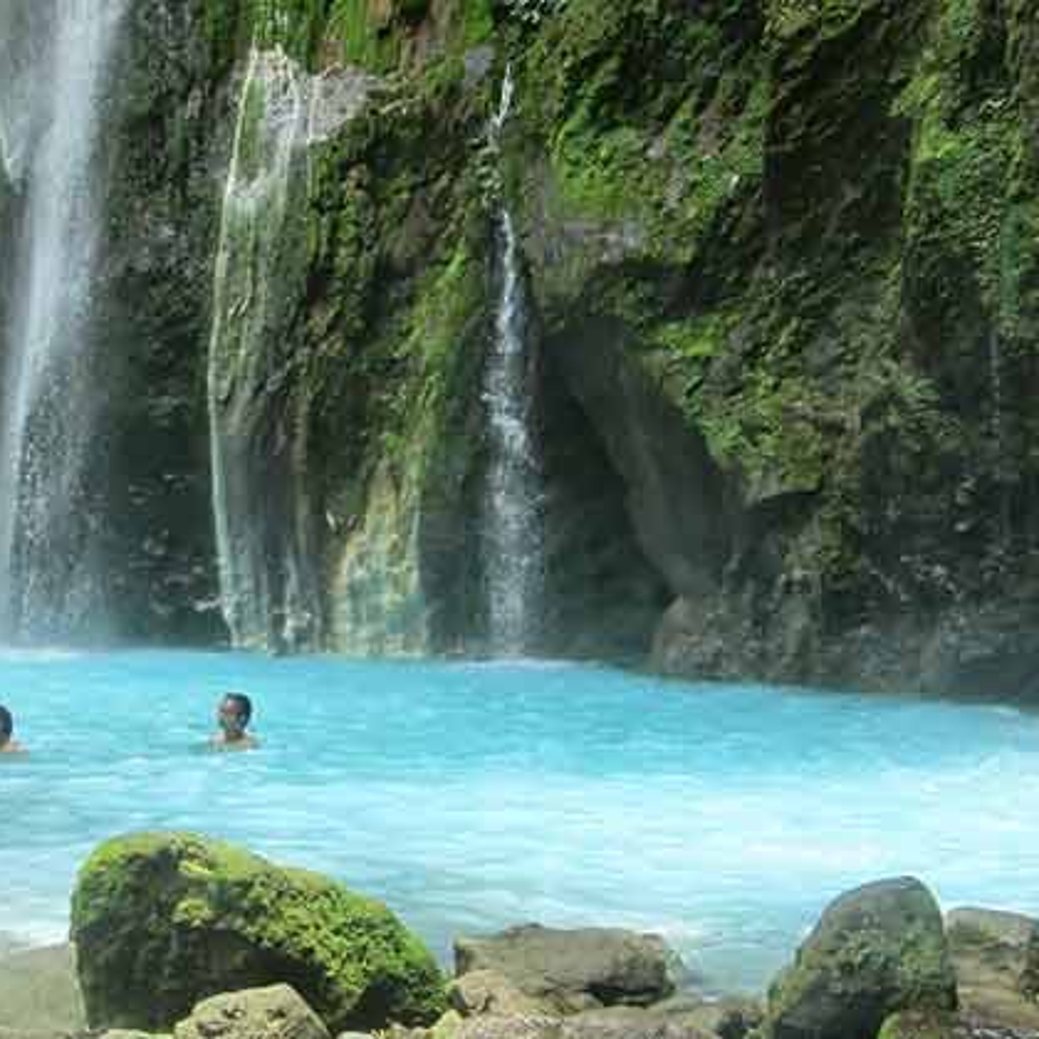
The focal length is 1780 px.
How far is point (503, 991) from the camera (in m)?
5.50
